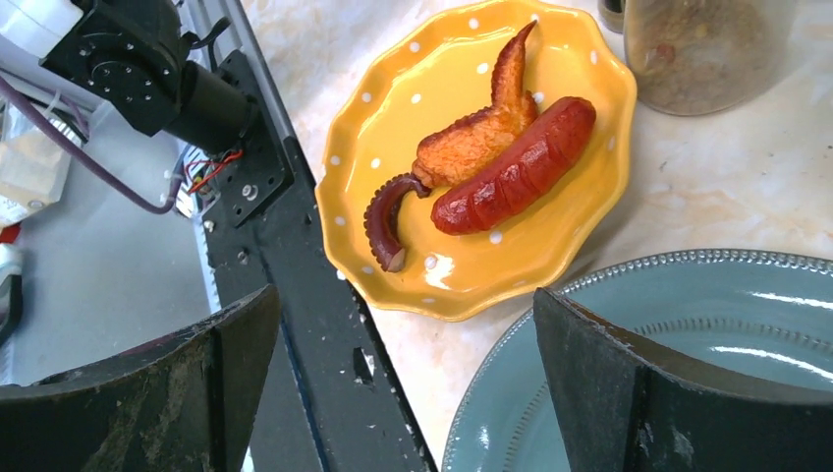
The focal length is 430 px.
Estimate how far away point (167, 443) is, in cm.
8.1
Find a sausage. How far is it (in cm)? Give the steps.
Position in the image: (525, 171)
Edges: (446, 233), (595, 111)
Span in the image = √((595 − 446)² + (233 − 111)²) = 193 px
True span ≈ 9.1 cm
Depth = focal length × true span ÷ span in the image = 430 × 9.1 ÷ 193 = 20.3 cm
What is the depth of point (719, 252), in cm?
16.4
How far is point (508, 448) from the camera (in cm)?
19.1
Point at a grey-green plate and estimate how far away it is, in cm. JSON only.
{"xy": [733, 305], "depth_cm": 16.1}
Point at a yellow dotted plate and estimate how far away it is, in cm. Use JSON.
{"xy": [423, 88], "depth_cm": 28.4}
